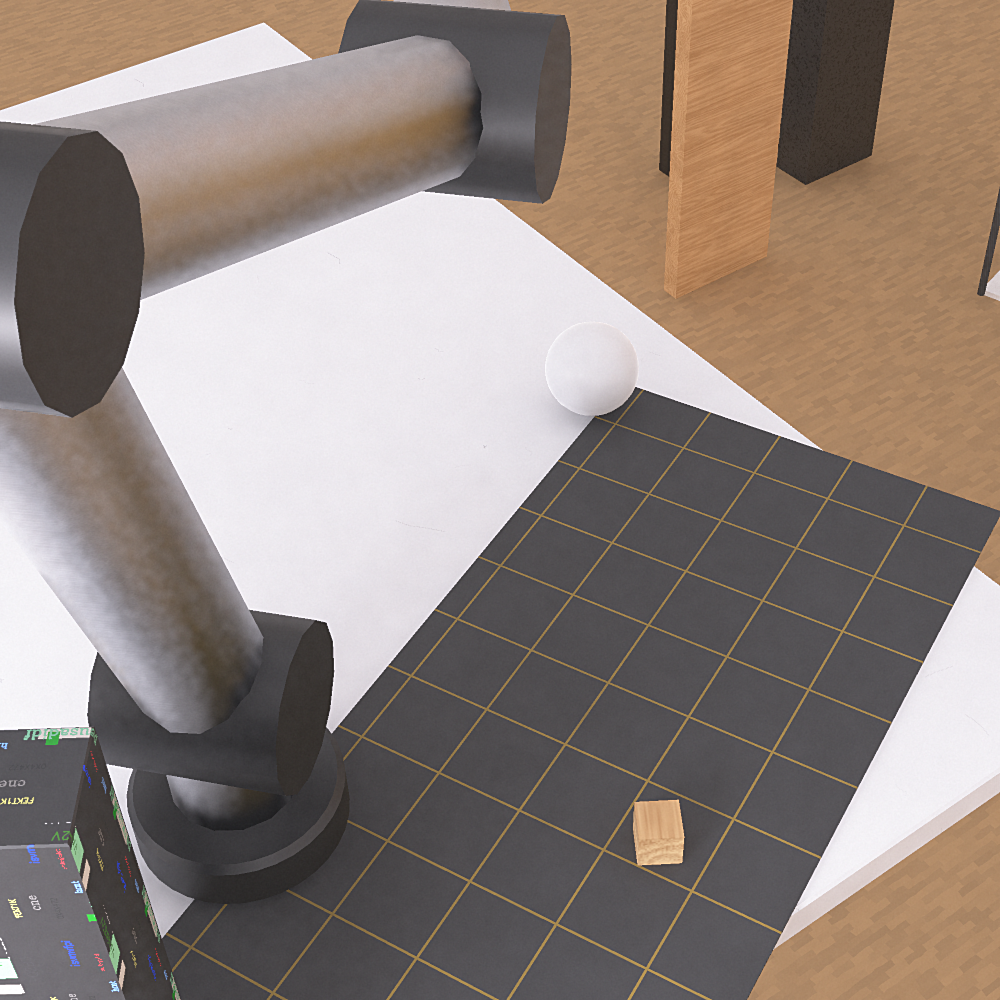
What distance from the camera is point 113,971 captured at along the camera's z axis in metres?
0.603

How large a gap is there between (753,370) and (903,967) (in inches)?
42.81

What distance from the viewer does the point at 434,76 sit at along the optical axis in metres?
0.739

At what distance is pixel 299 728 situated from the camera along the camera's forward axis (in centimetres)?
83.0

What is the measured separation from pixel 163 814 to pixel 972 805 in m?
0.460

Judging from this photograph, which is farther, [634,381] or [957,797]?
[634,381]

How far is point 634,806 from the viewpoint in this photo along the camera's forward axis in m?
0.889

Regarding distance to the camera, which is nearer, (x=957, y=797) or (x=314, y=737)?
(x=314, y=737)

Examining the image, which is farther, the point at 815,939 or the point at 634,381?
the point at 815,939

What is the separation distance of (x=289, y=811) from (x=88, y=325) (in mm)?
416

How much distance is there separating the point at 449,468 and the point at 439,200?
34.1 cm

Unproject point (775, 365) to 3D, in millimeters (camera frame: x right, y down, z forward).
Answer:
(450, -220, 2647)

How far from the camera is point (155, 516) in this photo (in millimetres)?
650

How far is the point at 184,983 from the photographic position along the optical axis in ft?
2.771

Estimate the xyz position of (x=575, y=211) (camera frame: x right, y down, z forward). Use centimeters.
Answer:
(13.9, -53.3, 299.2)

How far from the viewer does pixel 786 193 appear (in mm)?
3015

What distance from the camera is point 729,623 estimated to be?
1017mm
